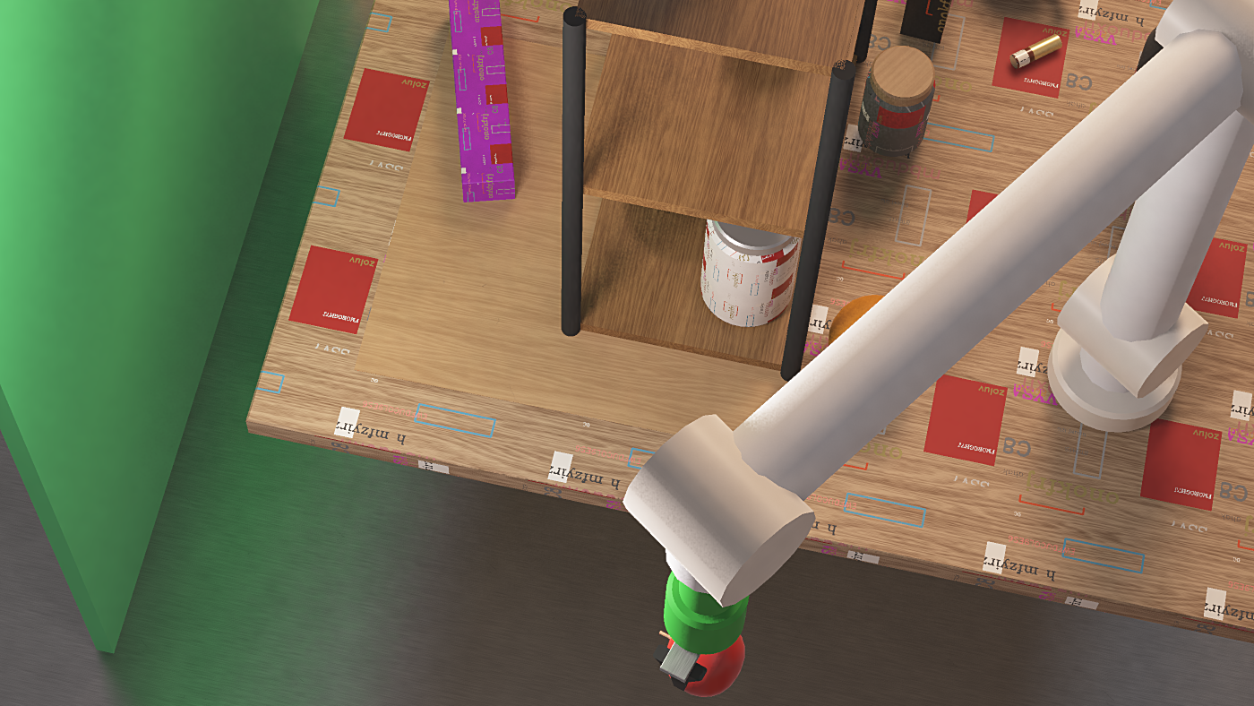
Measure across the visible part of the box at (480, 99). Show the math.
Actual size ≈ 4.7 cm
Endpoints: (456, 101), (507, 97)
Size in pixels = √((507 − 456)² + (101 − 97)²) = 51 px
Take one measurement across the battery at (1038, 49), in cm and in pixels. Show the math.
Actual size ≈ 5.3 cm
Endpoints: (1011, 63), (1060, 39)
Size in pixels = √((1060 − 1011)² + (63 − 39)²) = 55 px
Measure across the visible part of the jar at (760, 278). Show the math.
Actual size ≈ 8.1 cm
Endpoints: (702, 269), (793, 284)
Size in pixels = √((793 − 702)² + (284 − 269)²) = 92 px
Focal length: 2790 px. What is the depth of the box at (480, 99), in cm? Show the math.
Distance from the camera = focal length × actual size ÷ size in pixels = 2790 × 4.7 ÷ 51 = 257.1 cm
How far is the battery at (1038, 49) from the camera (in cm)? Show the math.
Distance from the camera = focal length × actual size ÷ size in pixels = 2790 × 5.3 ÷ 55 = 268.9 cm
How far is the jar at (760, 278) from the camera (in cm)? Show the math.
Distance from the camera = focal length × actual size ÷ size in pixels = 2790 × 8.1 ÷ 92 = 245.6 cm
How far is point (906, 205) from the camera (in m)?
2.570
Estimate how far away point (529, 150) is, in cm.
258.5
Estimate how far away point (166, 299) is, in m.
3.029
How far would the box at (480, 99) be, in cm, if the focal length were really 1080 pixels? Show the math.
Distance from the camera = focal length × actual size ÷ size in pixels = 1080 × 4.7 ÷ 51 = 99.5 cm
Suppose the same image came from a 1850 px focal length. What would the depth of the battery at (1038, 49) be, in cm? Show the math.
Distance from the camera = focal length × actual size ÷ size in pixels = 1850 × 5.3 ÷ 55 = 178.3 cm
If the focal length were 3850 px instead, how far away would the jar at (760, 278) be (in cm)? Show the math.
Distance from the camera = focal length × actual size ÷ size in pixels = 3850 × 8.1 ÷ 92 = 339.0 cm
